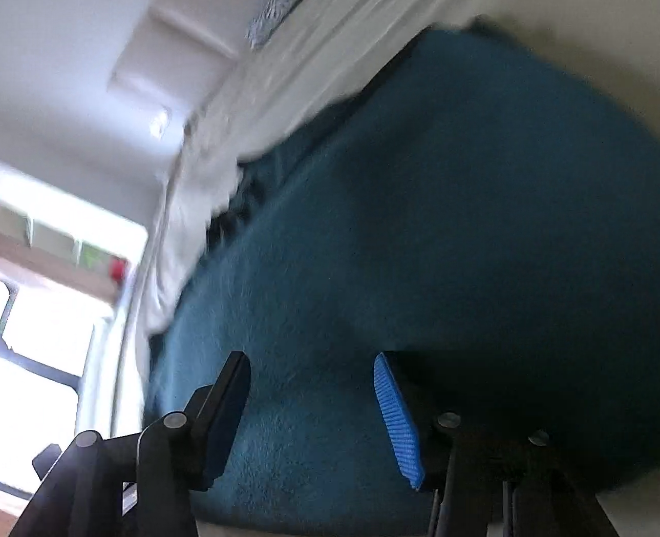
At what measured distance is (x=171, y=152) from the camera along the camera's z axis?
6.091ft

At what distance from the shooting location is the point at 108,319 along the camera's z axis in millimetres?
2267

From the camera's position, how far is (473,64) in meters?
0.149

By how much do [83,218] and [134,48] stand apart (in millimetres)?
1192

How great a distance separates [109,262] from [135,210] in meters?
0.670

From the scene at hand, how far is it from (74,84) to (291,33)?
172.6 centimetres

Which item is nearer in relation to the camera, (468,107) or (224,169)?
(468,107)

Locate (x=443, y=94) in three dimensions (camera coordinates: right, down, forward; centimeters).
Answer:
(6.9, -10.5, 16.3)

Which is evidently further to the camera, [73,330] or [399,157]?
[73,330]

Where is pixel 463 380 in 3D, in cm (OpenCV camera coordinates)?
(5.1, 4.2, 10.9)

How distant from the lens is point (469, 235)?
0.127 m

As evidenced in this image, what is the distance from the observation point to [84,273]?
2103 mm

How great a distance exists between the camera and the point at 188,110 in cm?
147.9

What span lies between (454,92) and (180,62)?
5.545 feet

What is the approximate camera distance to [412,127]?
17.5 cm

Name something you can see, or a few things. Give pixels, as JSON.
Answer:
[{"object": "sweater", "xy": [475, 256]}]

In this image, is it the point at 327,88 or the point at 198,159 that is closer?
the point at 327,88

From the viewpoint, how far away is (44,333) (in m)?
1.971
